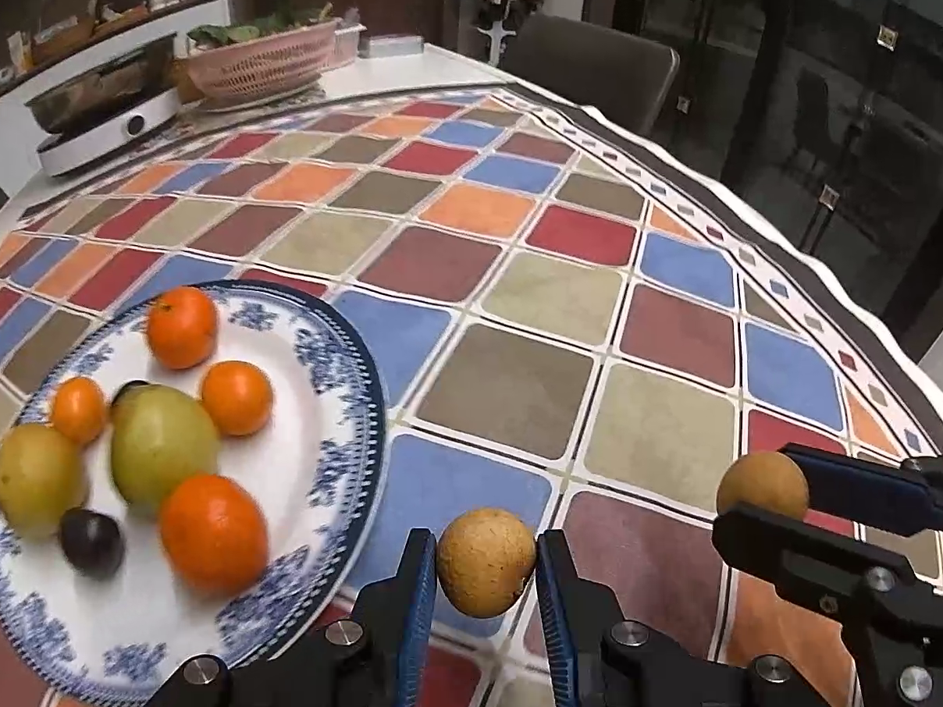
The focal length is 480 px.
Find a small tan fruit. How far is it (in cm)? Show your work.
Position in the image: (484, 545)
Edges: (438, 542), (526, 580)
Size in pixels = sqrt((526 - 438)**2 + (580 - 542)**2) = 96 px
Actual size ~ 2.4 cm
Depth = focal length * actual size / size in pixels = 480 * 2.4 / 96 = 12.0 cm
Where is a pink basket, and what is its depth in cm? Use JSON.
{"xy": [280, 62], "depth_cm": 45.2}
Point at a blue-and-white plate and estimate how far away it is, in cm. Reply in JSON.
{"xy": [102, 641], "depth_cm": 12.2}
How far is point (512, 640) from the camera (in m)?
0.149
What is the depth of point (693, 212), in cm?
35.0
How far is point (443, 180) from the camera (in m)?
0.342
